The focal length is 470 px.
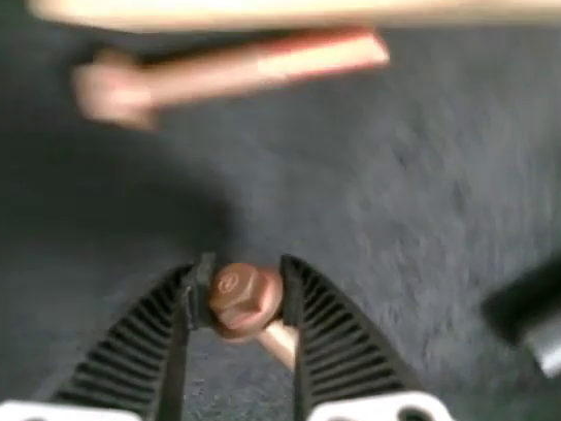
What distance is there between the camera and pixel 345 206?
12.2 centimetres

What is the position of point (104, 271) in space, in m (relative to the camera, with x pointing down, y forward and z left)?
(0.017, 0.128, 0.048)

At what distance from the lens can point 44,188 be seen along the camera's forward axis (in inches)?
4.82

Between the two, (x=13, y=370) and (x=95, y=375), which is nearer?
(x=95, y=375)

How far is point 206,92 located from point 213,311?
53 millimetres

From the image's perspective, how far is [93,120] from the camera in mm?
117

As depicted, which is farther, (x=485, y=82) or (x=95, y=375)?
(x=485, y=82)

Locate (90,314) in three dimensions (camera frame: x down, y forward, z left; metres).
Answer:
(0.029, 0.132, 0.054)

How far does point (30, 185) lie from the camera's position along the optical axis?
0.122 m

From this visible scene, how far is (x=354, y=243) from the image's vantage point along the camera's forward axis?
0.125m

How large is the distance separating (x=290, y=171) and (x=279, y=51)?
29 millimetres

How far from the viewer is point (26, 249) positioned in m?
0.127

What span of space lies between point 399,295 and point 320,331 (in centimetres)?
4.2

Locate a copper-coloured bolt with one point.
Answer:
(243,301)

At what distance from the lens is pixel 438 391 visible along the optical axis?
0.464ft

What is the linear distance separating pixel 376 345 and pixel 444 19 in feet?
0.243

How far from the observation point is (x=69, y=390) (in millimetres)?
78
